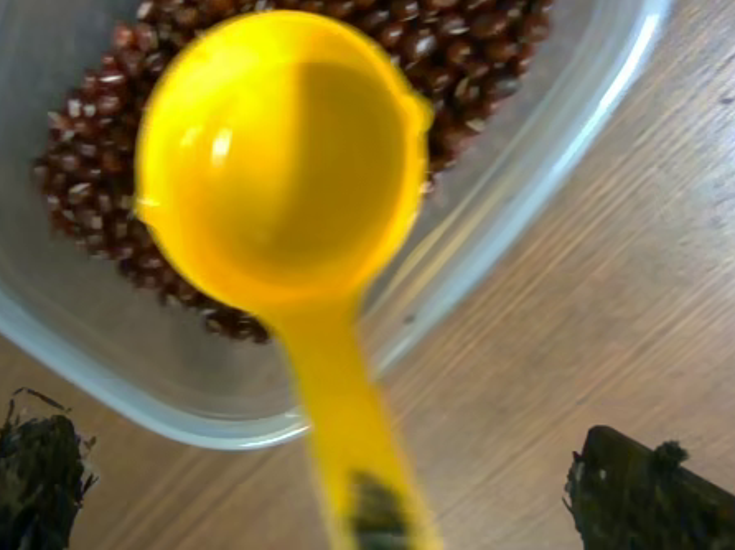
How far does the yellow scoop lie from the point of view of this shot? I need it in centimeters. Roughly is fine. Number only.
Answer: 13
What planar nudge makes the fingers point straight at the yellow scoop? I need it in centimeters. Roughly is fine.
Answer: left by 1; up by 4
